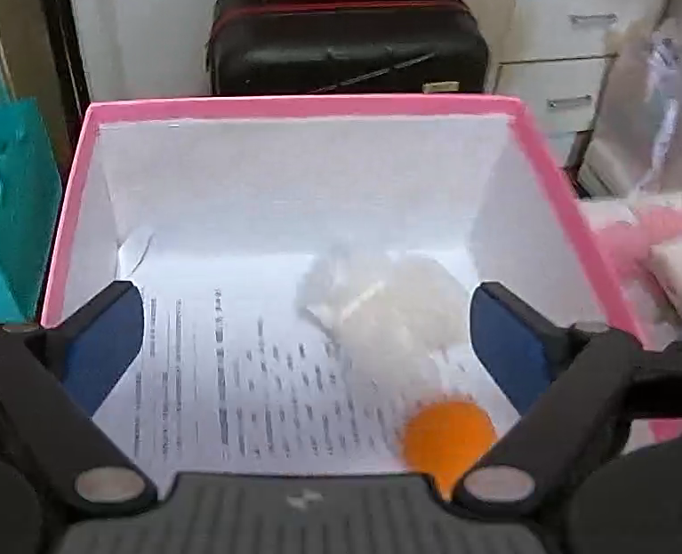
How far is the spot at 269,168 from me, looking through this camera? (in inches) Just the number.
12.4
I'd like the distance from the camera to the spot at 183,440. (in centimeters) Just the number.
29.5
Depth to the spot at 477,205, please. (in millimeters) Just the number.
350
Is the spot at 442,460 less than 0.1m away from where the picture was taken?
No
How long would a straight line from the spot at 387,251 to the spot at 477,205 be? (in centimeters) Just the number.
5.6
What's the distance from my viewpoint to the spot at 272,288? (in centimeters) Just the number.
35.0
